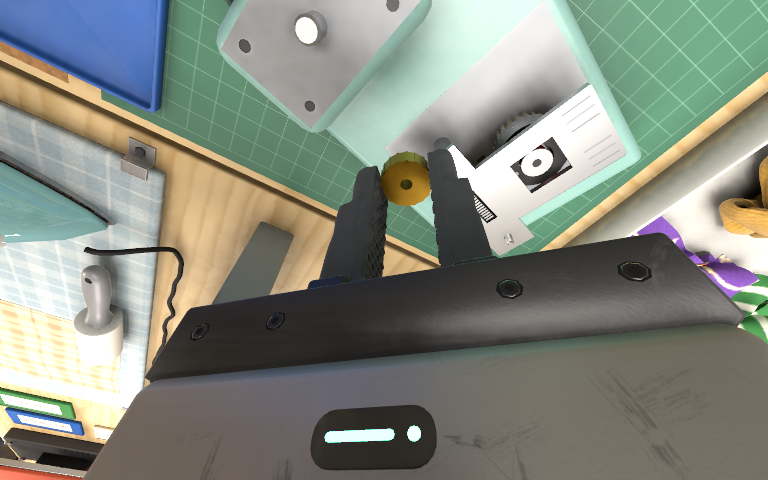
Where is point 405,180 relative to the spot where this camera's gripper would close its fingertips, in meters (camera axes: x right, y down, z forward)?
(0.000, 0.001, 0.002)

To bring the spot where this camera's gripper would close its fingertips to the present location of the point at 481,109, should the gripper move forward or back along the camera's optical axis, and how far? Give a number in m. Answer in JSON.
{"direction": "forward", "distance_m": 0.075}

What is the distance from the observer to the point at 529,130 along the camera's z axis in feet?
0.612

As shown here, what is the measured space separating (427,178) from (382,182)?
0.068 feet

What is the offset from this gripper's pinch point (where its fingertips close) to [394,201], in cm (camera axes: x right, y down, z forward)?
(-0.6, 1.2, 0.0)

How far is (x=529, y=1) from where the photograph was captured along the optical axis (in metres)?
0.183

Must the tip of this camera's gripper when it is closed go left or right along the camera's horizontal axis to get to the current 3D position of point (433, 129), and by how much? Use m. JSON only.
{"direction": "right", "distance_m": 0.027}

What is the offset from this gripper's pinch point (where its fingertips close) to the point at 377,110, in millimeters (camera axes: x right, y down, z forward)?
(-16, -66, 79)

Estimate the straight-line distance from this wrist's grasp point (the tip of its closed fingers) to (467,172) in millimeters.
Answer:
75

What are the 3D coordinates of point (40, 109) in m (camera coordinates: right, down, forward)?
(-0.315, -0.120, 0.280)

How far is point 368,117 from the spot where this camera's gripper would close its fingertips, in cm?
10.6

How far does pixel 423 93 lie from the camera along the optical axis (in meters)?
0.219

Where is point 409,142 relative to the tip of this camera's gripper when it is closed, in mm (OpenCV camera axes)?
(9, -47, 93)

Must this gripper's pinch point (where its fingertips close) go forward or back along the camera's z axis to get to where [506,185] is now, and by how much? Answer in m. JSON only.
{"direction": "forward", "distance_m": 0.062}

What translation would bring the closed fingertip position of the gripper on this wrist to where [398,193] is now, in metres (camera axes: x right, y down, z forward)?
(-0.004, 0.009, -0.003)

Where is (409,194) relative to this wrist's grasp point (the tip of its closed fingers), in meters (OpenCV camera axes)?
(0.001, 0.009, -0.003)

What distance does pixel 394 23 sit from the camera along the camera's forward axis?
5.65 inches

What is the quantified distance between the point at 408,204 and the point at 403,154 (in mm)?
24

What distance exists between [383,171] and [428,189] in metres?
0.023

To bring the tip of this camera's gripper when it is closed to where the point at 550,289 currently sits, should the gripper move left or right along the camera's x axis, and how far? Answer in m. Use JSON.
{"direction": "right", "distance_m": 0.019}
